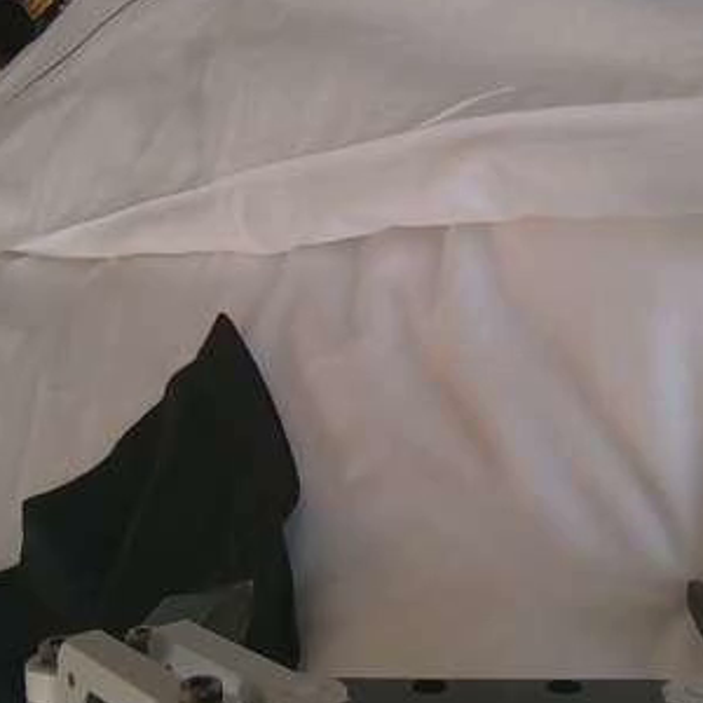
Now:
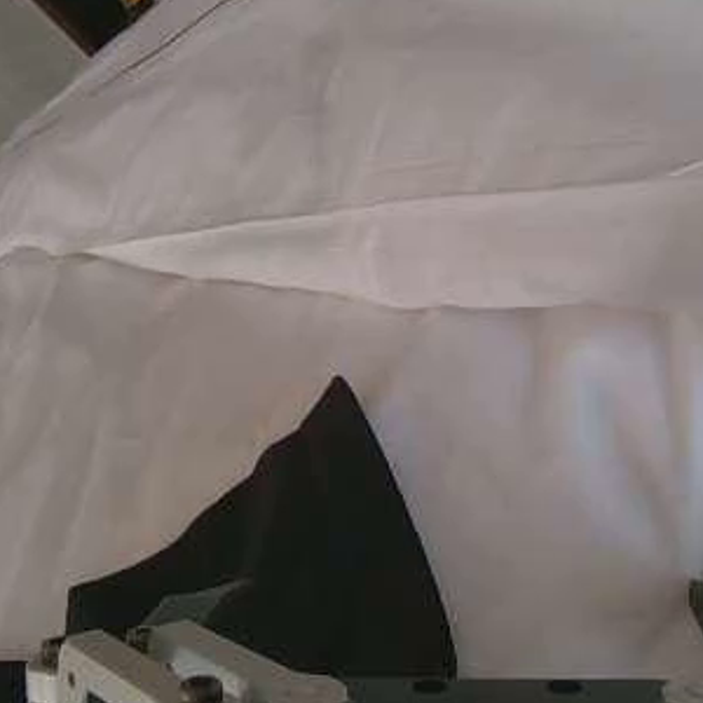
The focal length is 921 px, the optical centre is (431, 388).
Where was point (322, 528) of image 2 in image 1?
[213, 425]
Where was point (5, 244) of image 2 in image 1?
out of view
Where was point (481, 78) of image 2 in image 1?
[310, 64]
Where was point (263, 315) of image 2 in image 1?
[166, 278]
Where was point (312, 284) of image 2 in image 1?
[203, 246]
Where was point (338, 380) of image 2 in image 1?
[222, 316]
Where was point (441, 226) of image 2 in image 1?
[287, 183]
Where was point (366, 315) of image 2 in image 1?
[246, 265]
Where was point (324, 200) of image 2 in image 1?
[204, 175]
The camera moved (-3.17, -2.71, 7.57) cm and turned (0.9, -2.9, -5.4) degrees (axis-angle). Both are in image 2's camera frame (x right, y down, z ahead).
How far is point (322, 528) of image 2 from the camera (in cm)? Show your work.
In image 1: (213, 425)
Lens distortion: small
Without the rotation = (213, 425) rotated by (-0.9, 2.9, 5.4) degrees = (258, 421)
Disparity in y = 421 - 528 = -107 px
Pixels from centre = 421 - 388 = 33 px
Depth = (focal length · move down - pixels from centre · move ahead) / disparity = (921 · (-2.71) - 33 · 7.57) / (-107) = (-2495.91 - 249.81) / (-107) = -2745.72 / (-107) = 25.7 cm
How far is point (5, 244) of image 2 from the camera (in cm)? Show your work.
In image 1: out of view, so can't triangulate
Depth by eye ≈ 87.0 cm
